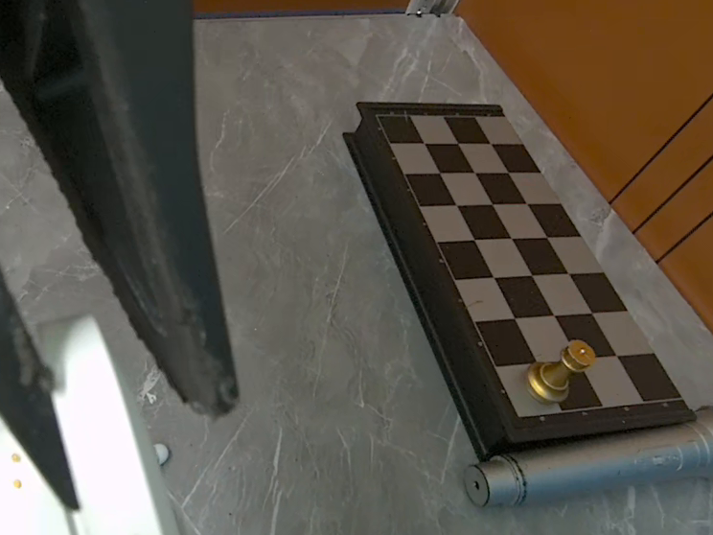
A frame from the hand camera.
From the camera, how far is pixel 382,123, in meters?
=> It's roughly 0.624 m from the lens.
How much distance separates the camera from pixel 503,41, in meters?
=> Somewhere near 0.852 m.
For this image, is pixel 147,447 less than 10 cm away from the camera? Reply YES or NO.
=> YES
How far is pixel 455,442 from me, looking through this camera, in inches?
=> It's roughly 19.5 in from the lens.
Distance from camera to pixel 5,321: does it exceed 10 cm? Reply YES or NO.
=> NO
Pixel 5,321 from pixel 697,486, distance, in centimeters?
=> Close to 58.4 cm.
